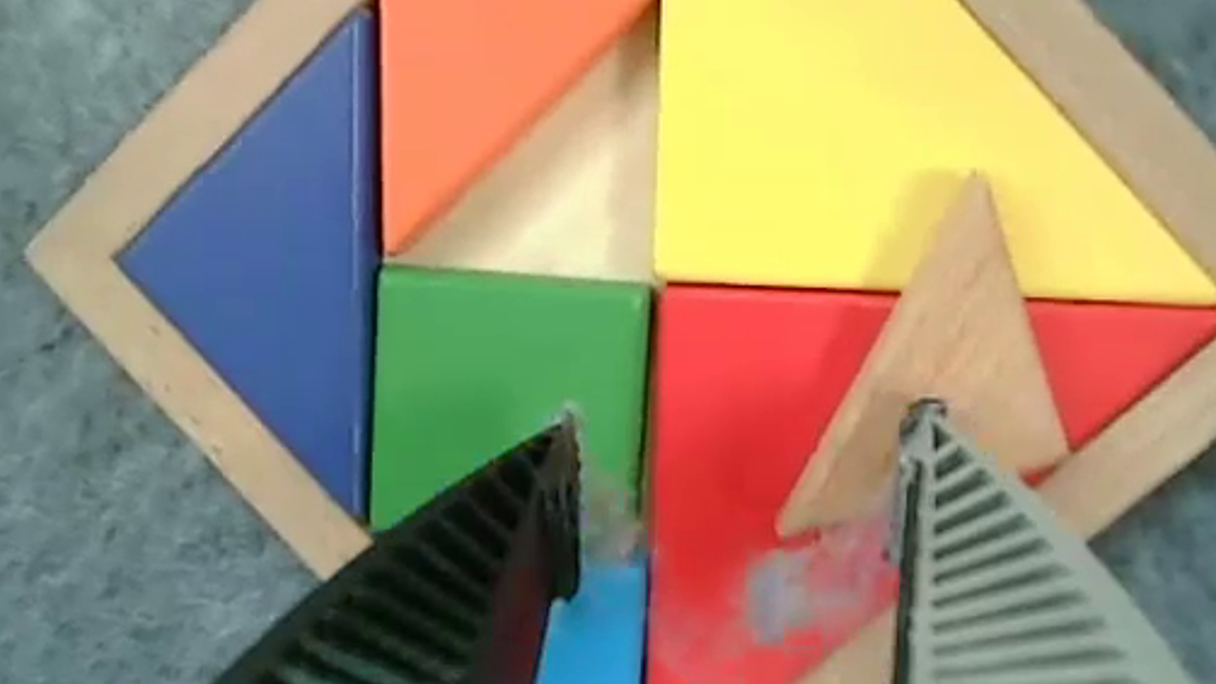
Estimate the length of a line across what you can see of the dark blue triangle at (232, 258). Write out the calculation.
True span ≈ 3.5 cm
Edge pixels: (122, 253), (373, 266)
Span in the image = sqrt((373 - 122)^2 + (266 - 253)^2) = 251 px
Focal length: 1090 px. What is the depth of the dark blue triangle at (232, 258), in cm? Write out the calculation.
Depth = focal length * true span / span in the image = 1090 * 3.5 / 251 = 15.2 cm
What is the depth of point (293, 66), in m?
0.141
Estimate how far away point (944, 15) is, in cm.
13.0
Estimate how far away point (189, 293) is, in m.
0.147
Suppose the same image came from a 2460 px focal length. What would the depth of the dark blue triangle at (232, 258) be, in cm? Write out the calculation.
Depth = focal length * true span / span in the image = 2460 * 3.5 / 251 = 34.3 cm
